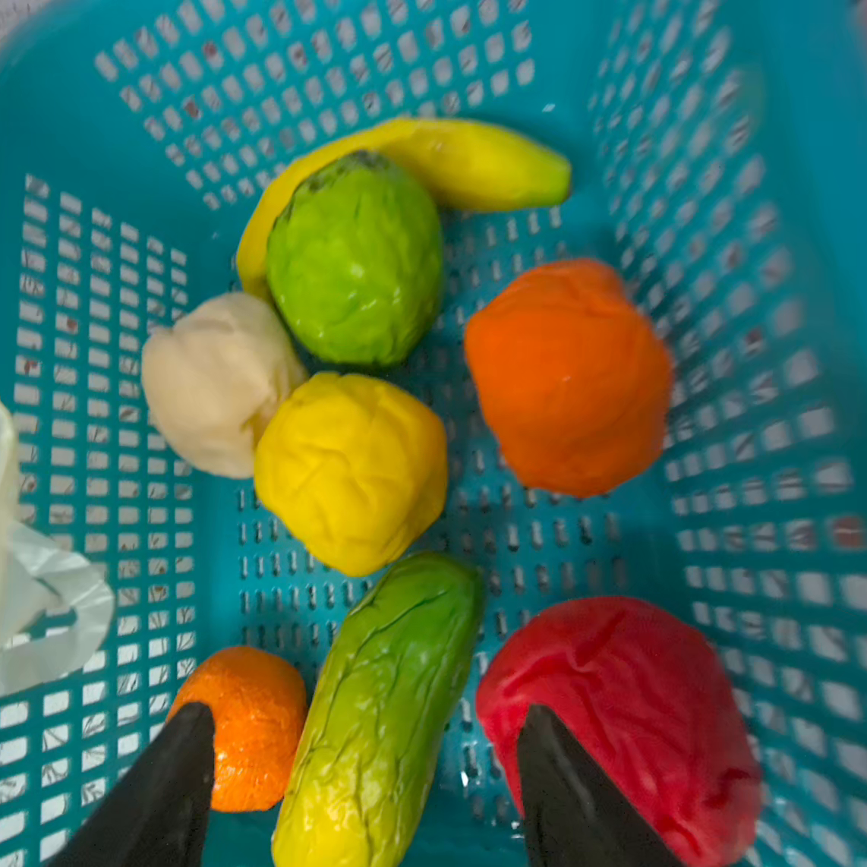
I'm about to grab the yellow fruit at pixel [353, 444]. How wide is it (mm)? 63 millimeters.
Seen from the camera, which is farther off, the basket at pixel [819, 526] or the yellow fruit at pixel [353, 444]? The yellow fruit.
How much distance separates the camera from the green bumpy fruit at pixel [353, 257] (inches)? 6.8 inches.
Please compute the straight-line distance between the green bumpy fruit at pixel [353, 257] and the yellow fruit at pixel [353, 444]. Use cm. 6.0 centimeters.
